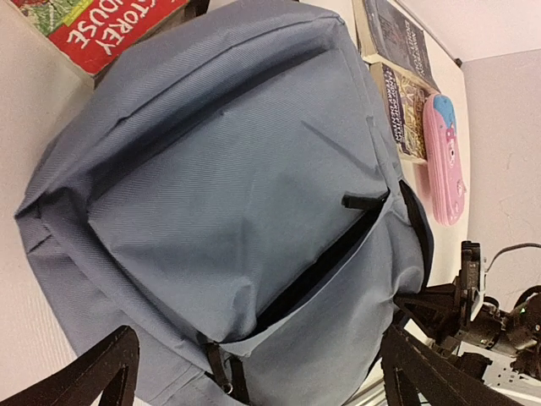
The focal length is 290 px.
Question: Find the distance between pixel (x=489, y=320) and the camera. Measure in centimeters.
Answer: About 26 centimeters

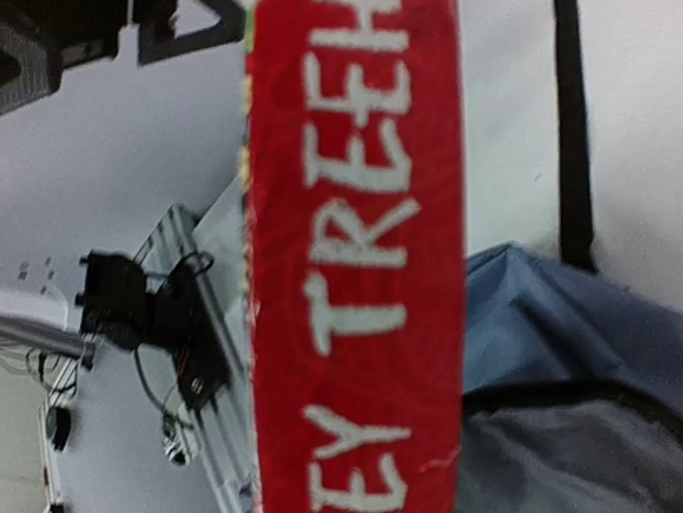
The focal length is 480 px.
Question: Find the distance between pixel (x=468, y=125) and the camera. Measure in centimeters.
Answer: About 42 centimeters

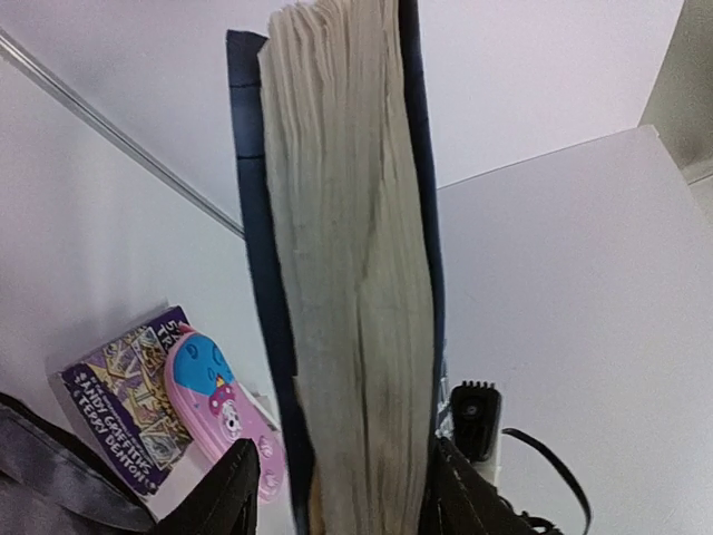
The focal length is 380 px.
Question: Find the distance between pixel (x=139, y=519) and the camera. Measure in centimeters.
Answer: About 19 centimeters

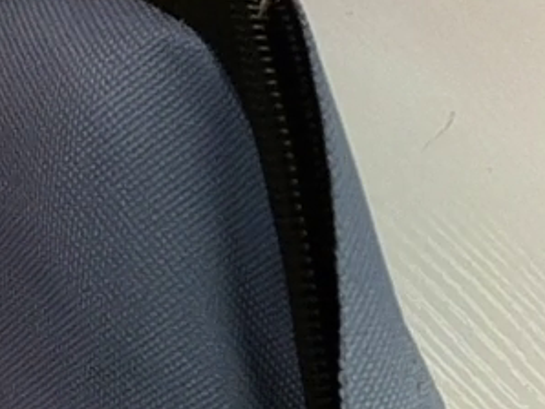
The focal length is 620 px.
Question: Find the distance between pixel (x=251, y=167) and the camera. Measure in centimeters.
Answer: About 14 centimeters

